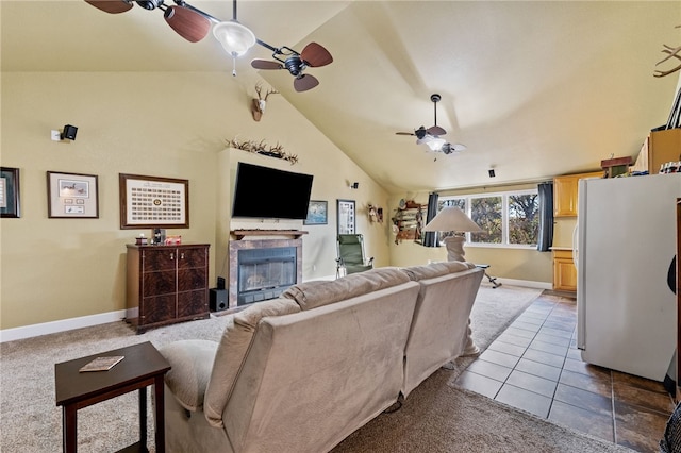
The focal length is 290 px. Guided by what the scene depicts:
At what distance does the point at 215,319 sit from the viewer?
383 centimetres

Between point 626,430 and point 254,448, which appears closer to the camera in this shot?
point 254,448

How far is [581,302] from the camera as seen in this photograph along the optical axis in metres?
2.58

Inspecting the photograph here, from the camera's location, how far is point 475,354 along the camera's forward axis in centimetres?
274

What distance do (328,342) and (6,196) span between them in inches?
153

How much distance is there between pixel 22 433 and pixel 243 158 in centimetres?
367

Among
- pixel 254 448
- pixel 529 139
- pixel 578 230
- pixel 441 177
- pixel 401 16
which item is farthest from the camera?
pixel 441 177

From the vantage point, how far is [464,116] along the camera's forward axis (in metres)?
4.60

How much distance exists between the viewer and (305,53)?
269cm

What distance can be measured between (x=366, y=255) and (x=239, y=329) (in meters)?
6.25

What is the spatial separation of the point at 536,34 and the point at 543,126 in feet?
5.40

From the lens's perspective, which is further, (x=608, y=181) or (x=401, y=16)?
(x=401, y=16)

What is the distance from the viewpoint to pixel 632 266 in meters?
2.34

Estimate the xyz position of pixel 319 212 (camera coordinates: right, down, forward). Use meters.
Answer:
(-0.43, -0.30, 6.04)

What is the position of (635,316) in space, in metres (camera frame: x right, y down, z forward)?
(2.35, 0.71, 2.32)

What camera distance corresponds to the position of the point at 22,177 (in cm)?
307

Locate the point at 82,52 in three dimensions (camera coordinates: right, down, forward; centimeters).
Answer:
(-261, -176, 296)

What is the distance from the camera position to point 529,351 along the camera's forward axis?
2.86m

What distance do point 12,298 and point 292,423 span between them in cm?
372

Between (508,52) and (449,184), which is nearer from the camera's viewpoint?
(508,52)

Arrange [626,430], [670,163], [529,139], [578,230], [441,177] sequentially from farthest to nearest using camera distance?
[441,177] → [529,139] → [578,230] → [670,163] → [626,430]

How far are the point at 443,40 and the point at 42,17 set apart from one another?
149 inches

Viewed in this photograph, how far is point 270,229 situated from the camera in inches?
196
